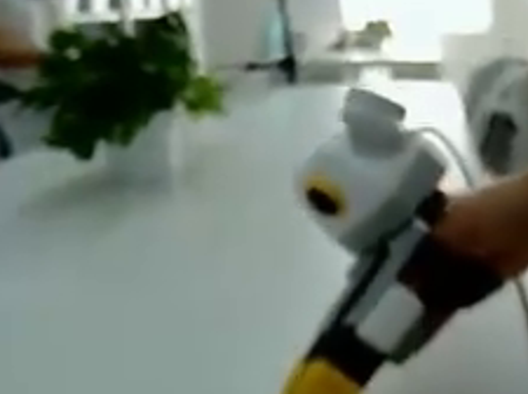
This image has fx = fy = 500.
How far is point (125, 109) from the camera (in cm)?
81.5
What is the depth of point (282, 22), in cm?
215.5
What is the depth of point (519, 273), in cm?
27.2
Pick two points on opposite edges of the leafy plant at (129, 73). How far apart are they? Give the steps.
Physical span: about 29.0 cm
Opposite edges: (37, 107), (192, 51)
Span in pixels = sqrt((192 - 37)^2 + (107 - 51)^2) = 165 px
